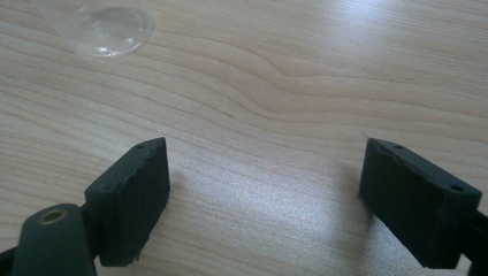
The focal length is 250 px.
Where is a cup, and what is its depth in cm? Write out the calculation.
Pixel: (104, 27)
Endpoints: (55, 28), (152, 28)
Span in pixels = 152 − 55 = 97 px
Real span ≈ 5.7 cm
Distance = focal length × real span ÷ span in pixels = 250 × 5.7 ÷ 97 = 14.7 cm
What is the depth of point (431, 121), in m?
0.121
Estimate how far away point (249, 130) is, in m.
0.118
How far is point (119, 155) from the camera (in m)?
0.112
